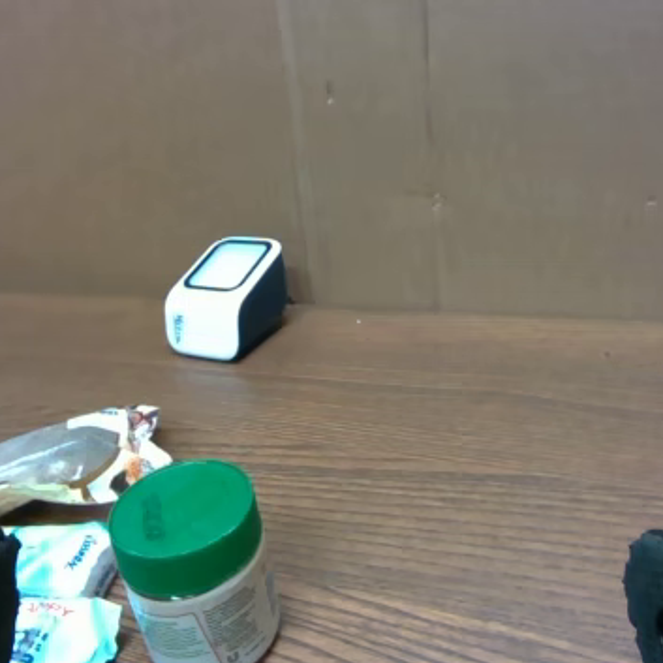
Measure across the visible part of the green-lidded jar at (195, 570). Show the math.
Actual size ≈ 6.0 cm
Endpoints: (127, 586), (266, 555)
Apparent size = √((266 − 127)² + (586 − 555)²) = 142 px
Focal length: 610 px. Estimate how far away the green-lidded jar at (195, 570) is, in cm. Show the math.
Depth = focal length × actual size ÷ apparent size = 610 × 6.0 ÷ 142 = 25.8 cm
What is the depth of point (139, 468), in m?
0.380
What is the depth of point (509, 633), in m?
0.292
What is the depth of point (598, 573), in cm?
31.7
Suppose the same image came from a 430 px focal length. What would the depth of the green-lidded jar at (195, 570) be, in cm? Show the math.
Depth = focal length × actual size ÷ apparent size = 430 × 6.0 ÷ 142 = 18.2 cm
